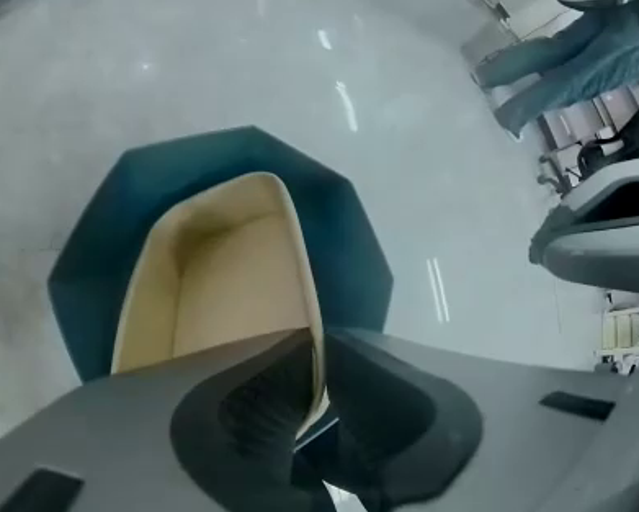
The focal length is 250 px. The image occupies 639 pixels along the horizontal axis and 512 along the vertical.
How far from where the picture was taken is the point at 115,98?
35.1 cm

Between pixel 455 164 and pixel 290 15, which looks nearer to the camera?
pixel 290 15

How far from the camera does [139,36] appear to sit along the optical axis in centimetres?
36.2

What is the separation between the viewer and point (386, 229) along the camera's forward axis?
60.9 centimetres

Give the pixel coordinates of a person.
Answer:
(616, 48)

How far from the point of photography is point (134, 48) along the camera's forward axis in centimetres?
36.0

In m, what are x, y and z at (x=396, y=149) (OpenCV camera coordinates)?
(0.234, -0.314, 0.671)

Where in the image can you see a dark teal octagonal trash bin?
[118, 251]

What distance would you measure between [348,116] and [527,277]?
1.089 metres

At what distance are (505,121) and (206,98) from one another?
1.705 meters

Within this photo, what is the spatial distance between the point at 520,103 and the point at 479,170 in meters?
0.796

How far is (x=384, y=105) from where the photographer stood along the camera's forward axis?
68.1 cm

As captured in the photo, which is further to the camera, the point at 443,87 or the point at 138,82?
the point at 443,87

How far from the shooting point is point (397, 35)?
2.652 feet

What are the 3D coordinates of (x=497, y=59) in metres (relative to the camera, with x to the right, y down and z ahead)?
(1.048, -1.069, 0.930)

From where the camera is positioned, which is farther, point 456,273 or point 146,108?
point 456,273

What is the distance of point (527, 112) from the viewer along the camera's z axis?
1.061 meters

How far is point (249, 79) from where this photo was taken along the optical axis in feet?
1.602

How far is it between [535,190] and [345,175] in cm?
150.8
